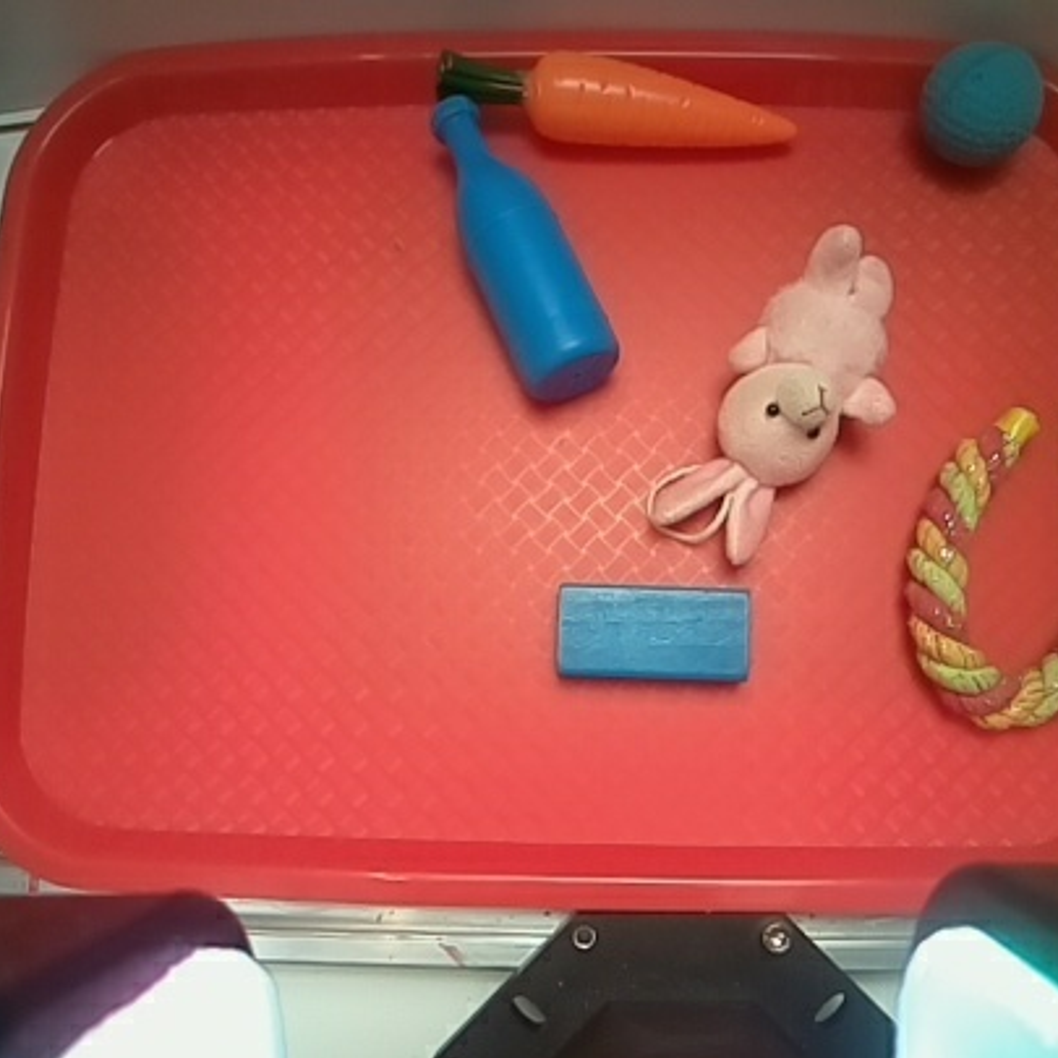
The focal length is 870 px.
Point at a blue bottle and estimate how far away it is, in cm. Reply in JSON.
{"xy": [531, 259], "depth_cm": 27.8}
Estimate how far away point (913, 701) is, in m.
0.28
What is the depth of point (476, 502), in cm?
29.8
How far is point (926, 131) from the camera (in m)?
0.30
